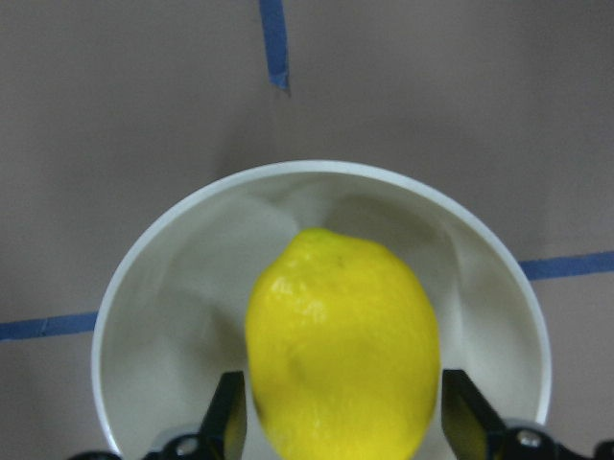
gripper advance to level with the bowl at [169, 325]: 2.3 cm
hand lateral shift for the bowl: 6.9 cm to the left
